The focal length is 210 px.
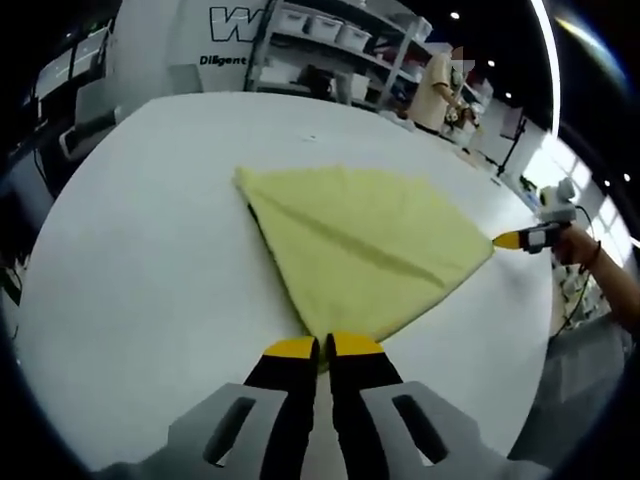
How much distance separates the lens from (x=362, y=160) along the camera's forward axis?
380mm

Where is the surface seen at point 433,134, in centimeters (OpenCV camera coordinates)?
(85.7, -83.2, 136.8)

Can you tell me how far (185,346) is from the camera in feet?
0.326

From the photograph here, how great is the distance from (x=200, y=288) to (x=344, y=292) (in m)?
0.105

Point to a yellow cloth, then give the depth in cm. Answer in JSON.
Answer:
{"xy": [365, 250], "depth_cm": 19.0}

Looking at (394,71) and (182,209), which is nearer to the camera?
(182,209)

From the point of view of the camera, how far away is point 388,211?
255 mm

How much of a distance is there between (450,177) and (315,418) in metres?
0.648

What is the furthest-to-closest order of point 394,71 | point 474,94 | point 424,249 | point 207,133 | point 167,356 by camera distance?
point 474,94 > point 394,71 > point 207,133 > point 424,249 > point 167,356

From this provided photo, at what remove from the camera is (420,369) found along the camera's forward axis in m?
0.129

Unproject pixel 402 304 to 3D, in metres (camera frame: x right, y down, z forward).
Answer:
(0.063, 0.053, 0.160)

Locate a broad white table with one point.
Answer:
[140, 260]

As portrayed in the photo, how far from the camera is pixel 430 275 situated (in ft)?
0.640

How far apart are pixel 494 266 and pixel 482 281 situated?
76 mm

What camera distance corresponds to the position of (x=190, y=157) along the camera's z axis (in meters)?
0.243

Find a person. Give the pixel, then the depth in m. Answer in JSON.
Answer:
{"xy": [437, 90], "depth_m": 1.080}

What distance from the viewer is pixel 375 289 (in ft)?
0.531

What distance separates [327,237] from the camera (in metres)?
0.185

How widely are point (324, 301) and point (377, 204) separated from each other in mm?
158

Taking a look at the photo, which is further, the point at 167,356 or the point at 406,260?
the point at 406,260
